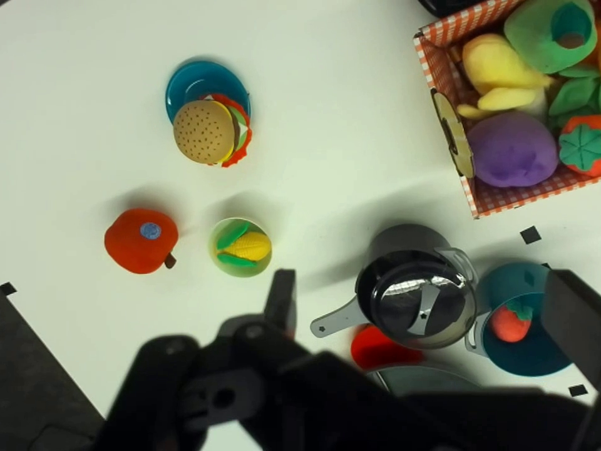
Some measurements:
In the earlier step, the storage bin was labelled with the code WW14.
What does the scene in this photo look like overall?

A white tabletop is seen from above with toy food and toy cookware spread across it. There is a burger, some corn, a couple of pots and a checkered container filled with soft-looking produce. Dark gripper parts cover some of the lower edge.

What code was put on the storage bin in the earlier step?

The storage bin was labelled WW14.

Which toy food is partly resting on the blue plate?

The burger

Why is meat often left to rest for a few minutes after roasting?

Resting helps the meat keep its juices when it is cut.

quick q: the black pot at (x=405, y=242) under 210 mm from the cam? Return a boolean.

False

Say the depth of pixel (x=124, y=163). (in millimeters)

588 mm.

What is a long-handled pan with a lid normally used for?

Cooking food on a stove

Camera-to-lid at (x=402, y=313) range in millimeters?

490 mm.

